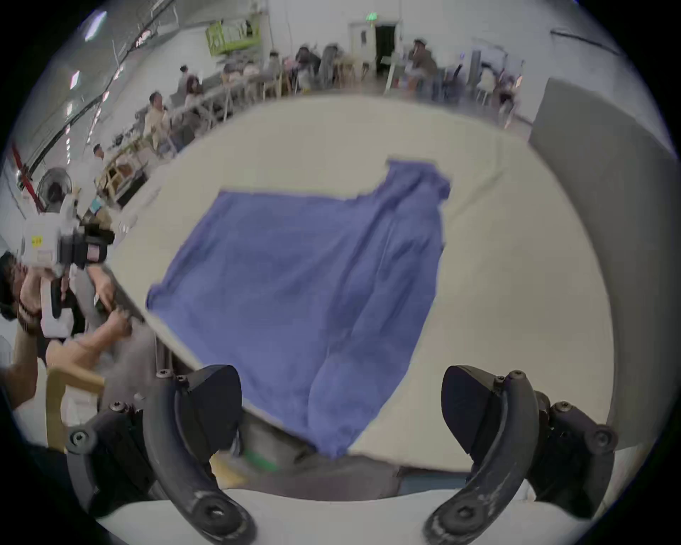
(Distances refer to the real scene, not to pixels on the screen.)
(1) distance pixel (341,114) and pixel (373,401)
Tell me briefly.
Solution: The distance separating pixel (341,114) and pixel (373,401) is roughly 105.7 cm.
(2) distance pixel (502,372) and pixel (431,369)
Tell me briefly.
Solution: The distance separating pixel (502,372) and pixel (431,369) is roughly 12.1 cm.
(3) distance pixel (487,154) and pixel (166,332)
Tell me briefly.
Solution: The distance separating pixel (487,154) and pixel (166,332) is roughly 109.6 cm.
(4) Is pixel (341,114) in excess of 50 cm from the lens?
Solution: yes
